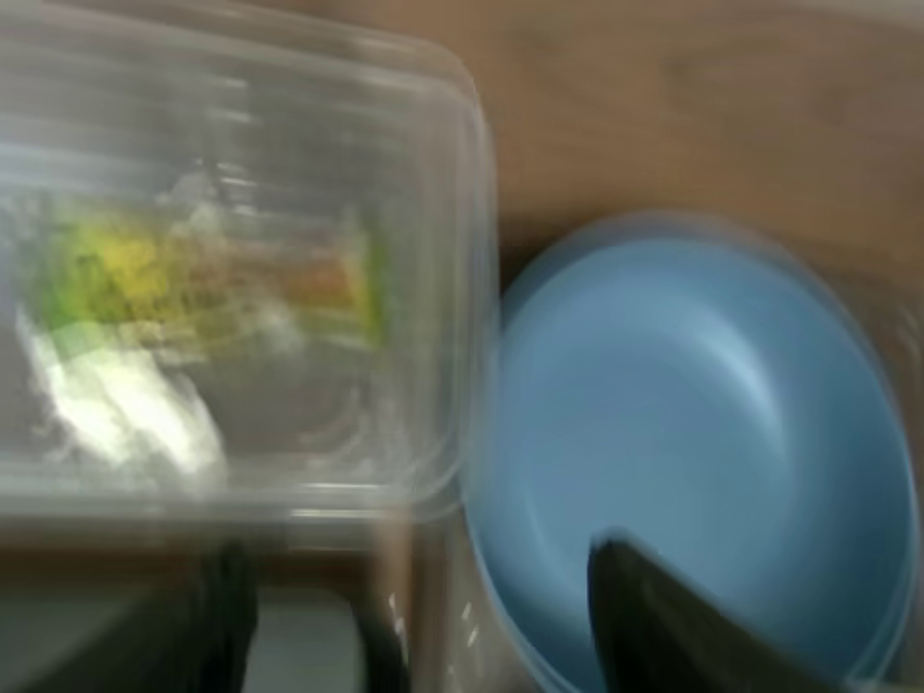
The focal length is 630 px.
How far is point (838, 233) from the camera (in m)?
0.356
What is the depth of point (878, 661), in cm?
24.8
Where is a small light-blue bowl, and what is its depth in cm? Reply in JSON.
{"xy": [701, 434], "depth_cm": 30.1}
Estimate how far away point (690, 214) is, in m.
0.333
